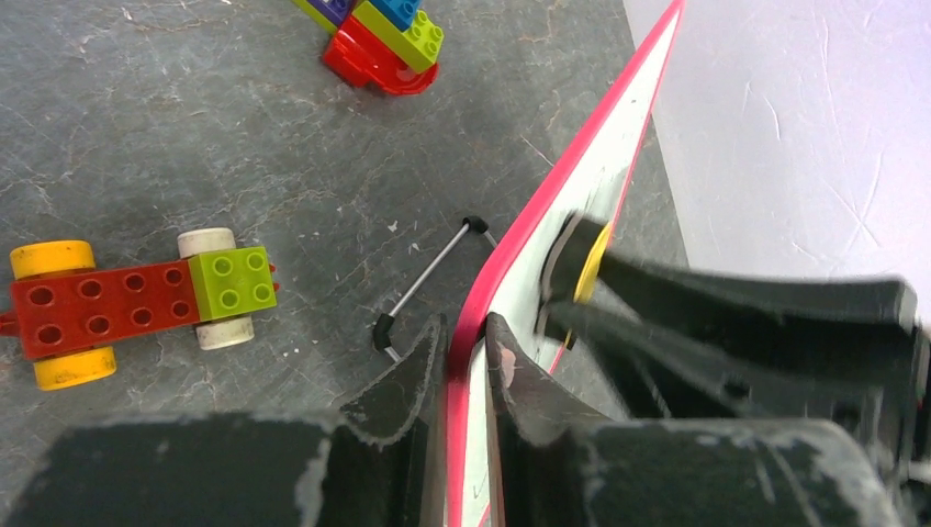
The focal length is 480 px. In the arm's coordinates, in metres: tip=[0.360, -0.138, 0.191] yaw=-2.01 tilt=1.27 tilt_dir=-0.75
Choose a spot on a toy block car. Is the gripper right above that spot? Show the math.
Toy block car: pixel (86, 307)
Spot straight below the gripper: (252, 355)
Offset right in the picture ≈ -0.083 m
Offset up in the picture ≈ 0.014 m
Picture right, in the arm's axes = (cos(yaw), sin(yaw)) = (cos(-2.01), sin(-2.01)) = (-0.425, -0.905)
Picture up, in the arm's axes = (-sin(yaw), cos(yaw)) = (0.905, -0.425)
Move = offset right × picture right + offset up × picture up = -0.083 × (-0.425, -0.905) + 0.014 × (0.905, -0.425) = (0.048, 0.069) m
Target = tip + move = (0.360, -0.138) + (0.048, 0.069) = (0.408, -0.069) m
Length of the move = √(0.048² + 0.069²) = 0.084 m
Lined up (within 0.02 m)? 0.084 ≥ 0.02, so no
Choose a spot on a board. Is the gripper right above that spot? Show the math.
Board: pixel (512, 273)
Spot straight below the gripper: (252, 355)
Offset right in the picture ≈ 0.005 m
Offset up in the picture ≈ 0.015 m
Picture right, in the arm's axes = (cos(yaw), sin(yaw)) = (cos(-2.01), sin(-2.01)) = (-0.425, -0.905)
Picture up, in the arm's axes = (-sin(yaw), cos(yaw)) = (0.905, -0.425)
Move = offset right × picture right + offset up × picture up = 0.005 × (-0.425, -0.905) + 0.015 × (0.905, -0.425) = (0.011, -0.011) m
Target = tip + move = (0.360, -0.138) + (0.011, -0.011) = (0.371, -0.149) m
Length of the move = √(0.011² + (-0.011)²) = 0.016 m
Lined up (within 0.02 m)? 0.016 < 0.02, so yes
